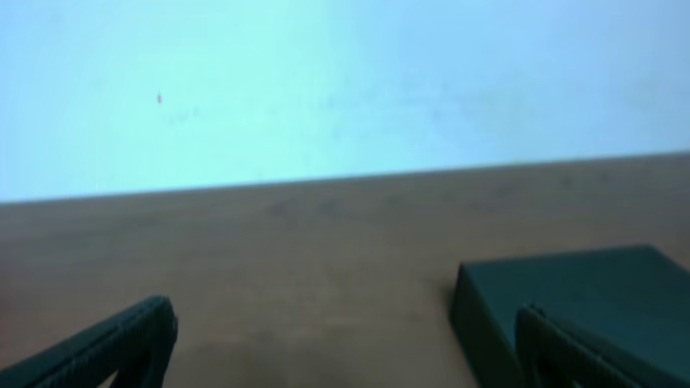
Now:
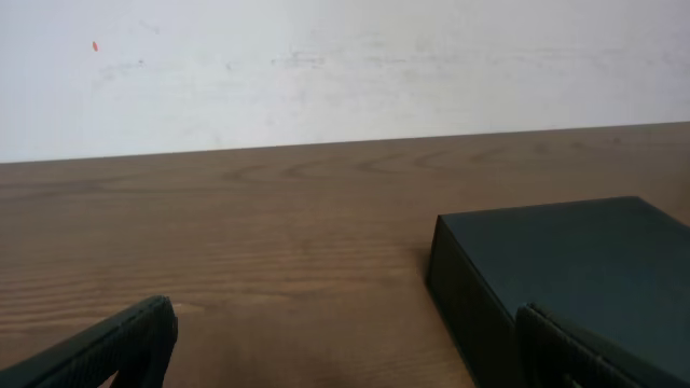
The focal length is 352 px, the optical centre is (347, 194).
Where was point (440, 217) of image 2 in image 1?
[462, 265]
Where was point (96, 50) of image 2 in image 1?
[160, 101]
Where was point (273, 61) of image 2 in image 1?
[311, 105]
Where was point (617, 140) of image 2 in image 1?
[646, 172]
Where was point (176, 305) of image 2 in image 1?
[231, 334]
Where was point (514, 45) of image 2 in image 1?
[538, 84]
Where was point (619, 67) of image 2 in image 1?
[647, 100]
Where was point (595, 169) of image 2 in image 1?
[621, 205]
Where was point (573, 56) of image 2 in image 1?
[598, 92]
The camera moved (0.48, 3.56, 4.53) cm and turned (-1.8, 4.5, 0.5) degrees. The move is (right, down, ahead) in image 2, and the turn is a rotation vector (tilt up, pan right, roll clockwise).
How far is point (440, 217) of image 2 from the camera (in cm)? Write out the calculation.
Same point in image 1: (462, 265)
Lens distortion: small
Without the rotation = (462, 265) rotated by (1.8, -4.5, -0.5) degrees = (432, 251)
Disparity in y = 251 − 217 = 34 px
Pixels from centre = 251 − 194 = 57 px
Depth = (focal length × move down − pixels from centre × move ahead) ÷ disparity = (352 × 3.56 − 57 × 4.53) ÷ 34 = (1253.12 − 258.21) ÷ 34 = 994.91 ÷ 34 = 29.3 cm
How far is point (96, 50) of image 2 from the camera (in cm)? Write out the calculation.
Same point in image 1: (160, 101)
Lens distortion: small
Without the rotation = (160, 101) rotated by (1.8, -4.5, -0.5) degrees = (120, 86)
Disparity in y = 86 − 50 = 36 px
Pixels from centre = 86 − 194 = -108 px
Depth = (focal length × move down − pixels from centre × move ahead) ÷ disparity = (352 × 3.56 − (-108) × 4.53) ÷ 36 = (1253.12 − (-489.24)) ÷ 36 = 1742.36 ÷ 36 = 48.4 cm
